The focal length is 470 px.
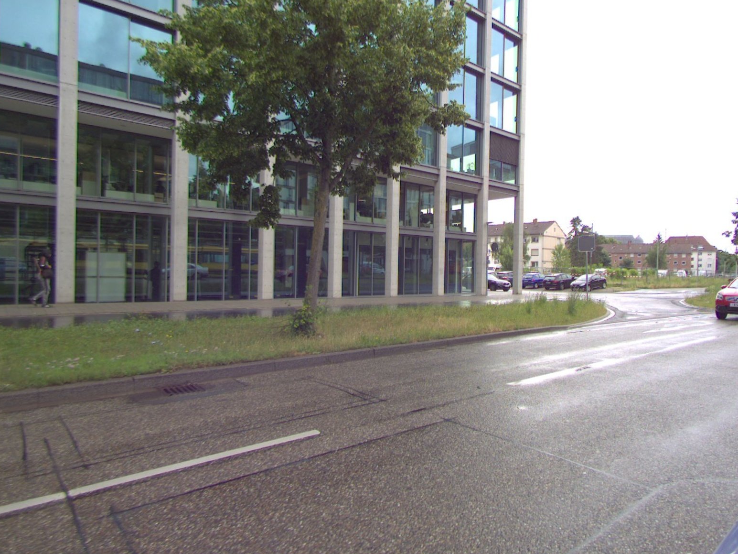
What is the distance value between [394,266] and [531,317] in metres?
11.9

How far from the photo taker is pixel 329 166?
10.2 metres

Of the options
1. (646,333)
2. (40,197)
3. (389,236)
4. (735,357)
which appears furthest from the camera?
(389,236)

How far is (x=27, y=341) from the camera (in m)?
8.68

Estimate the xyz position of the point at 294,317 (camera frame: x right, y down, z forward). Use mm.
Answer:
(-1547, 805, 9945)

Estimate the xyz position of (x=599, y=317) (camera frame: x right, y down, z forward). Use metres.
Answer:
(7.52, 1.27, 15.20)

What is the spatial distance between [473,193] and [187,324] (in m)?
25.1

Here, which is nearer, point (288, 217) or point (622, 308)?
point (622, 308)

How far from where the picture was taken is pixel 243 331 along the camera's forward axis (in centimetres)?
1097

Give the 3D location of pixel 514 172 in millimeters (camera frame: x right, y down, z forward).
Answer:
(10428, -7158, 33346)

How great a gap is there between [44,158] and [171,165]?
4.27 meters

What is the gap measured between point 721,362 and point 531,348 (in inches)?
123

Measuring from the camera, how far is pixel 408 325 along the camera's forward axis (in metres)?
12.2

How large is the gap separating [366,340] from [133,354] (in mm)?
3997

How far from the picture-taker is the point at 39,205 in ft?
58.6

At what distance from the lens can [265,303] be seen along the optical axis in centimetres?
1919

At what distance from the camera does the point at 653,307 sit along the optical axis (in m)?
21.2

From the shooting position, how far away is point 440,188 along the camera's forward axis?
2797 centimetres

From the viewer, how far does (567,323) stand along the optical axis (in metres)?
13.5

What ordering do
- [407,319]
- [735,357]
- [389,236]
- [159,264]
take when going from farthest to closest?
1. [389,236]
2. [159,264]
3. [407,319]
4. [735,357]

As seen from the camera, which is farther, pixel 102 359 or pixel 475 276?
pixel 475 276

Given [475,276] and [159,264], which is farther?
[475,276]

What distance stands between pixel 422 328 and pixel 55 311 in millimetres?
11257
